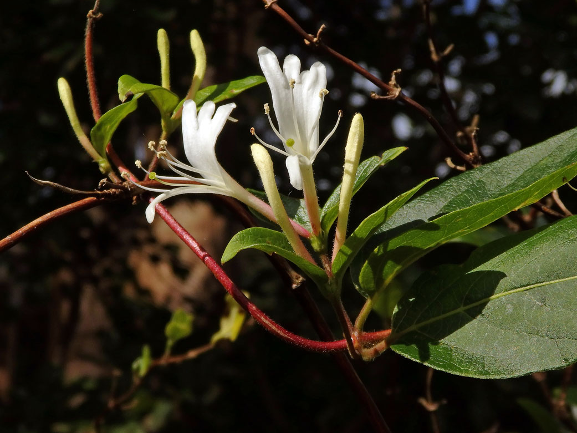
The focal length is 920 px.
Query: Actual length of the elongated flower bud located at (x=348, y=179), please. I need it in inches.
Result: 1.4
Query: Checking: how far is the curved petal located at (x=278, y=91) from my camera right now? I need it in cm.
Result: 22.2
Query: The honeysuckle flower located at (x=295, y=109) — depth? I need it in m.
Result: 0.227
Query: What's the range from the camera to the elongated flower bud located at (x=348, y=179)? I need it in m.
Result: 0.220
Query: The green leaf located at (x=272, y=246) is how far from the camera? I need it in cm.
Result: 20.9
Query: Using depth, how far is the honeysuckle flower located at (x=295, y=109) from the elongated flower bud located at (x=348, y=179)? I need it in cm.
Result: 2.2
